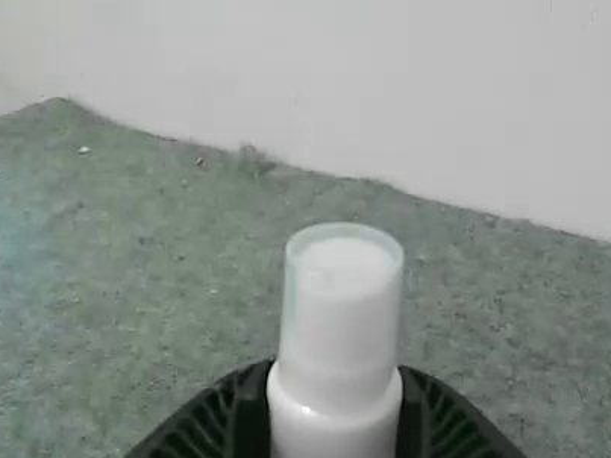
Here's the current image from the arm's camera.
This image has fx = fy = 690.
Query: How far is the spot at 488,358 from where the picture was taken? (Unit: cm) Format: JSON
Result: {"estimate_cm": 30.1}
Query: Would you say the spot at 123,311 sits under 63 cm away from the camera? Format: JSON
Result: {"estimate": true}
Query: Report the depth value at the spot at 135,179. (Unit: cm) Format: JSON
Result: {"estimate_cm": 47.7}
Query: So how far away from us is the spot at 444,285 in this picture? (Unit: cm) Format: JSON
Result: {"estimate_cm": 34.6}
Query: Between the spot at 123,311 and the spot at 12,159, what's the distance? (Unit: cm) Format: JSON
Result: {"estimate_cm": 22.3}
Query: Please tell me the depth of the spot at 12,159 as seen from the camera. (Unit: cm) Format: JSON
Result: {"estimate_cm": 52.7}
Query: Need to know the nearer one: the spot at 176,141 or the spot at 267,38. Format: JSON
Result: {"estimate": "spot at 267,38"}
